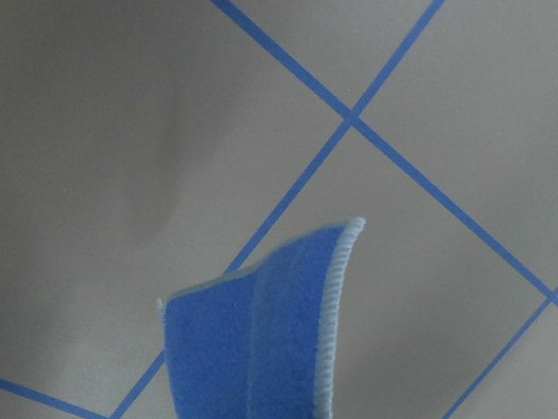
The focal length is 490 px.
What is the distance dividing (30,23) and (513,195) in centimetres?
50.5

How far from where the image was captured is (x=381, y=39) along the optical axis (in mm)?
448

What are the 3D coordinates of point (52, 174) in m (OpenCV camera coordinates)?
(-0.187, -0.029, 0.405)

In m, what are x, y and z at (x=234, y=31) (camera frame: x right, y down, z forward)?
(-0.037, -0.147, 0.408)

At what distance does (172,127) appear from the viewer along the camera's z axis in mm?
420

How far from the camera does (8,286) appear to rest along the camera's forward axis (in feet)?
1.397

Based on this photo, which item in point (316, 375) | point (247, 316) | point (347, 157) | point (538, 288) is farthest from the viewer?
point (538, 288)

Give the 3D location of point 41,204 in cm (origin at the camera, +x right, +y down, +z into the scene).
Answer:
(-19.8, -0.4, 41.0)

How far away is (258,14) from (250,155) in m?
0.120

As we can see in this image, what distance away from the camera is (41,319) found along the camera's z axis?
17.50 inches

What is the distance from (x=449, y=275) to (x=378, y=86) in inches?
9.70

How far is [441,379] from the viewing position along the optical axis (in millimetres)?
629

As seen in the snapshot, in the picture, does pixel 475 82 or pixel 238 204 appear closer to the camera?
pixel 238 204

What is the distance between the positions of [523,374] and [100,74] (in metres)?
0.651

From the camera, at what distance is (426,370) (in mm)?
616

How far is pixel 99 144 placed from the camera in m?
0.408

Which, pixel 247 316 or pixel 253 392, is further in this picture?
pixel 247 316

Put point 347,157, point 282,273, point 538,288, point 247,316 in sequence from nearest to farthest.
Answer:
point 282,273 < point 247,316 < point 347,157 < point 538,288

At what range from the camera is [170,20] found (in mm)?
391

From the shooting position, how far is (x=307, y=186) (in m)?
0.478

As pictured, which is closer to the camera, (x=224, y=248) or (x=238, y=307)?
(x=238, y=307)

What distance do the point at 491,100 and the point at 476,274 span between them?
20.6cm

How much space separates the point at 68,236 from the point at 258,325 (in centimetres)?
27.3
